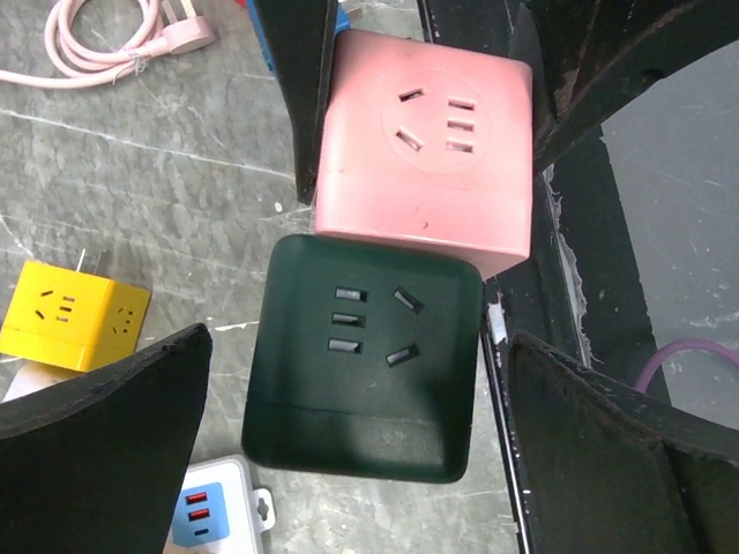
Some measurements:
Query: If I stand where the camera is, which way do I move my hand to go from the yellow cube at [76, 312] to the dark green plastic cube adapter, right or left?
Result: Right
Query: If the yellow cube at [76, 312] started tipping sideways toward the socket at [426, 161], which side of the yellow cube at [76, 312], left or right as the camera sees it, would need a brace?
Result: Right
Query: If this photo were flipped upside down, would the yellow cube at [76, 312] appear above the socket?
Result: Yes
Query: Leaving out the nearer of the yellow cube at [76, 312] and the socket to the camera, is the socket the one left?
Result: No
